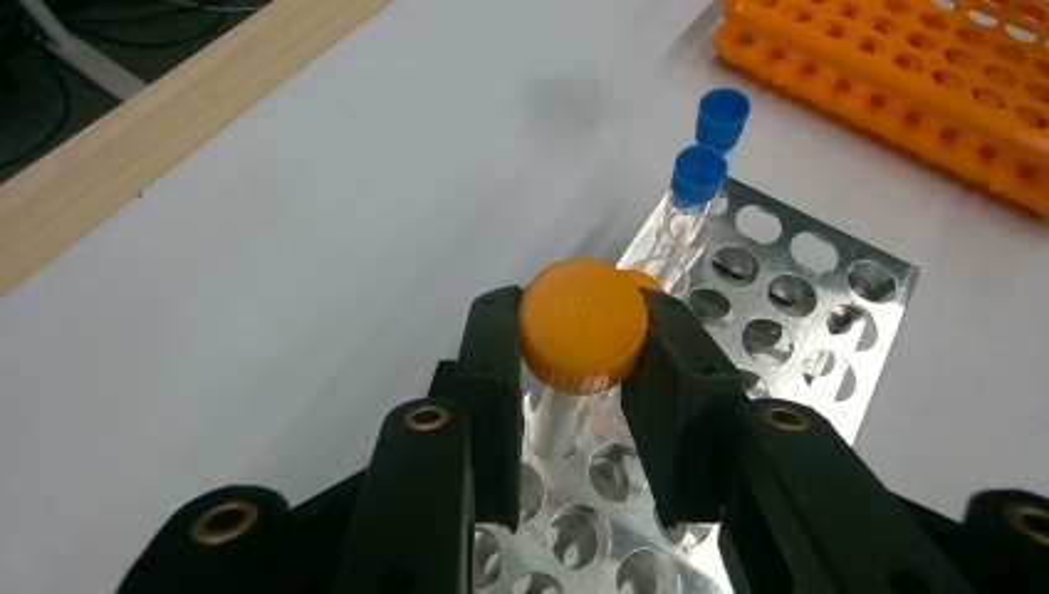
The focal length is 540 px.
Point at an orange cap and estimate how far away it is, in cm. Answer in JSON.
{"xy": [580, 315], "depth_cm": 9.3}
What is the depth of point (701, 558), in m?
0.162
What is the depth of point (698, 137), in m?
0.186
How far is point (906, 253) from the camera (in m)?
0.301
